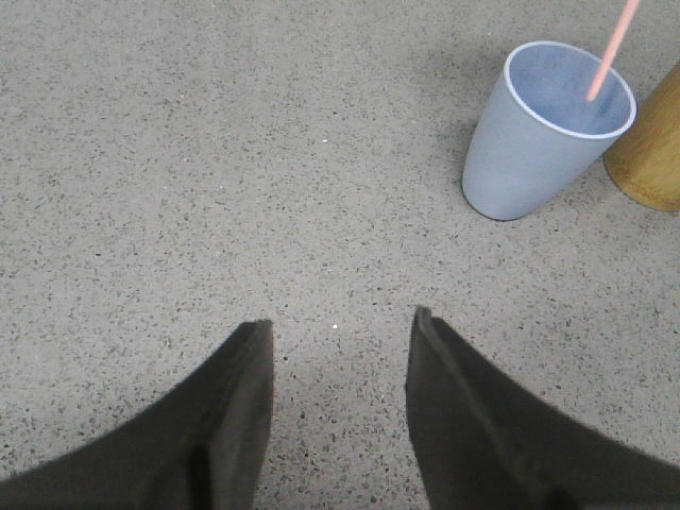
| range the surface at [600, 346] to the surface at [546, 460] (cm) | 31.1 |
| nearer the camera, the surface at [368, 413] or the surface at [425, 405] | surface at [425, 405] |
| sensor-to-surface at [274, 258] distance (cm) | 33.3 |
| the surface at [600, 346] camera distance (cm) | 33.7 |
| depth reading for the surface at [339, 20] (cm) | 46.8 |
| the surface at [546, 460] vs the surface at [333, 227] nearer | surface at [546, 460] |
